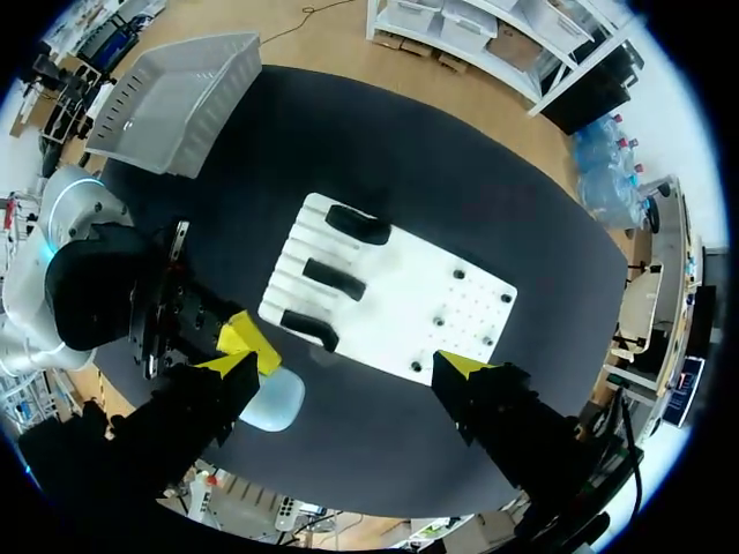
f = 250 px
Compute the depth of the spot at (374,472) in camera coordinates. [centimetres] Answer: 27.9
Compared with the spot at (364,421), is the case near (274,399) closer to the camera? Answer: Yes
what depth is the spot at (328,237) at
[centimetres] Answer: 26.9
